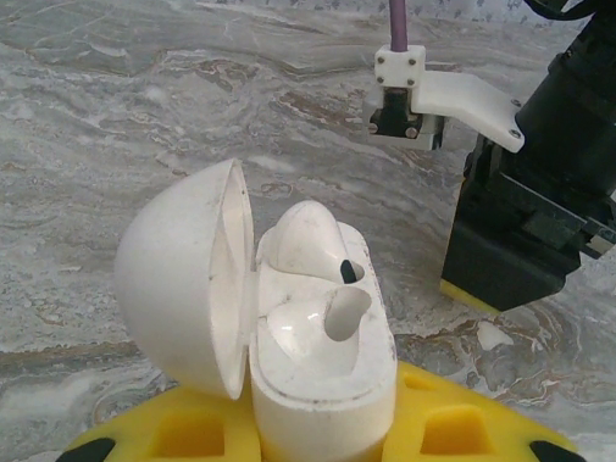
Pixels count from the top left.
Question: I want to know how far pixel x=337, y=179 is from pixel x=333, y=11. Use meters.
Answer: Approximately 0.288 meters.

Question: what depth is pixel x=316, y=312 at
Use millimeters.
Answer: It's roughly 73 millimeters from the lens.

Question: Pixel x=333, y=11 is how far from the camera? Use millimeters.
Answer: The camera is 532 millimeters from pixel x=333, y=11.

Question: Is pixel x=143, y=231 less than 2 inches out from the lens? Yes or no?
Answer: No

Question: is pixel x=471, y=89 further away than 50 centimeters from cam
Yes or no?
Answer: No

